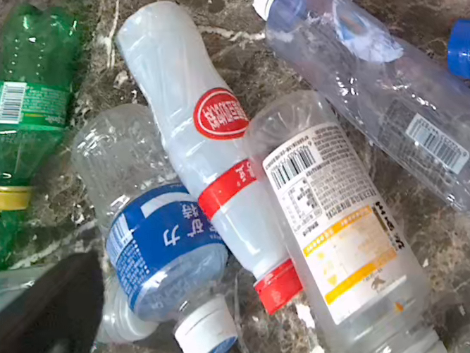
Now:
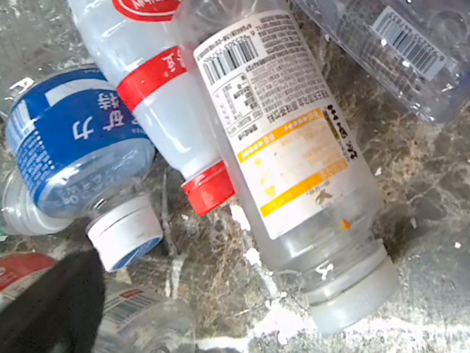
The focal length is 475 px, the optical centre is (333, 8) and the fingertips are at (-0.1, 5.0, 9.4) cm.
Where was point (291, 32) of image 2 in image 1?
[341, 141]
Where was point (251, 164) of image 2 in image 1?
[314, 257]
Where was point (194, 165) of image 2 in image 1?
[263, 265]
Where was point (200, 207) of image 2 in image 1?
[270, 305]
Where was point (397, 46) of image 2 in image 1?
[427, 146]
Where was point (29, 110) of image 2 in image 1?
[127, 222]
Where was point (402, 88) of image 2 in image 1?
[436, 182]
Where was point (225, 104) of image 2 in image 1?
[290, 206]
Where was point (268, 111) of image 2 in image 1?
[326, 209]
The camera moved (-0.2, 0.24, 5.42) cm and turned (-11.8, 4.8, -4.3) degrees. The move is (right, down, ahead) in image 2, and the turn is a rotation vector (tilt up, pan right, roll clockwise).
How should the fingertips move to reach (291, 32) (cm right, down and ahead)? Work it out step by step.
Same point in image 1: (341, 141)
Lens distortion: small
Without the rotation = (341, 141) rotated by (11.8, -4.8, 4.3) degrees = (295, 39)
Shift in y = 39 − 32 = 7 px, too small to triangulate
Estimated depth ≈ 22.3 cm
Right of the camera = (x − centre x) × depth / focal length = (291 − 333) × 22.3 / 475 = -2.0 cm
Down from the camera = (y − centre y) × depth / focal length = (32 − 8) × 22.3 / 475 = 1.1 cm
From the fingertips = (right, down, depth) − fingertips = (-2.0, 1.1, 22.3) − (-0.1, 5.0, 9.4) = (-1.9, -3.9, 12.9) cm
Between the fingers? no
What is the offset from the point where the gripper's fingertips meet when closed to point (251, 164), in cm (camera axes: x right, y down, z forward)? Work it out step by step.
Same point in image 1: (314, 257)
Lens distortion: small, but non-square pixels can throw off triangulation
Estimated depth ≈ 19.8 cm
Right of the camera ≈ -3.5 cm
Down from the camera ≈ 6.1 cm
From the fingertips = (right, down, depth) − fingertips = (-3.5, 6.1, 19.8) − (-0.1, 5.0, 9.4) = (-3.4, 1.1, 10.4) cm
Between the fingers? no
